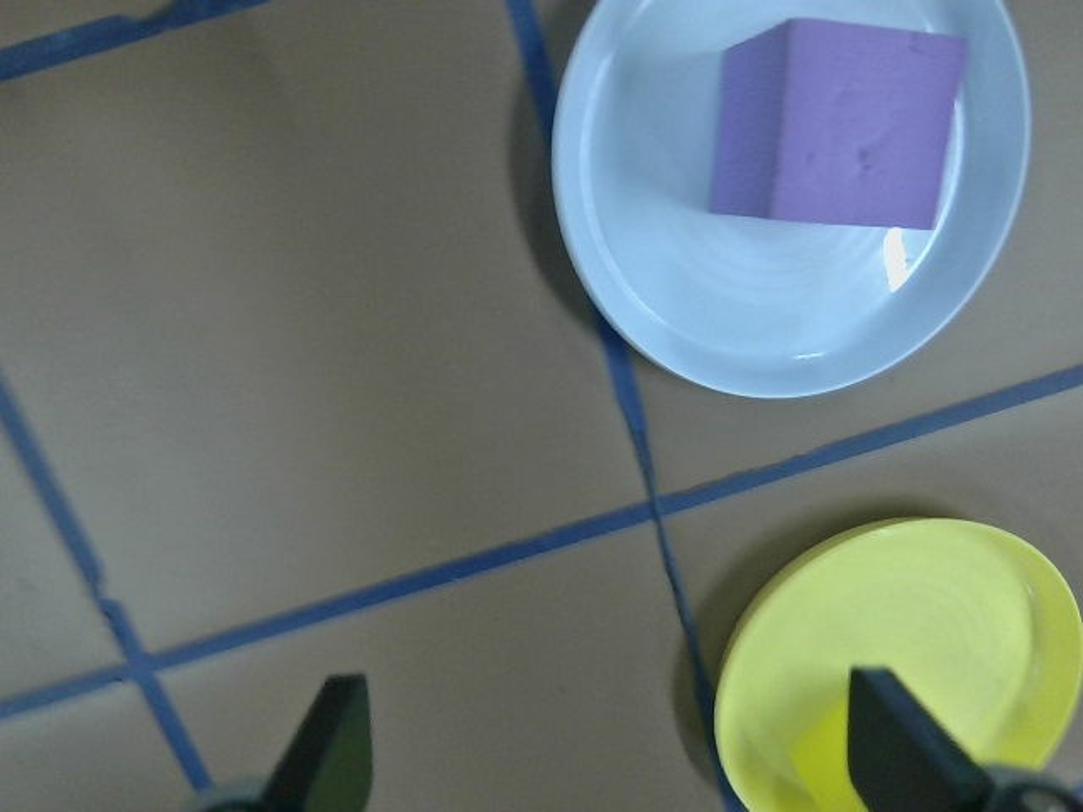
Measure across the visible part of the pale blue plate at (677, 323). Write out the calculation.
True span ≈ 19.4 cm
Edge pixels: (555, 199), (1019, 199)
Span in pixels = 1019 - 555 = 464 px
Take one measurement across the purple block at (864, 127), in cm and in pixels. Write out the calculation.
True span ≈ 8.3 cm
Edge pixels: (719, 110), (948, 137)
Span in pixels = √((948 - 719)² + (137 - 110)²) = 231 px
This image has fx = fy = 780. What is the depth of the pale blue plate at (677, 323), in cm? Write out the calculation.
Depth = focal length × true span / span in pixels = 780 × 19.4 / 464 = 32.6 cm
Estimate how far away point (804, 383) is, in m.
0.340
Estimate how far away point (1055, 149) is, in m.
0.340
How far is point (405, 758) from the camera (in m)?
0.384
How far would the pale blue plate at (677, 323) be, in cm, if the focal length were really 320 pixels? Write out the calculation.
Depth = focal length × true span / span in pixels = 320 × 19.4 / 464 = 13.4 cm
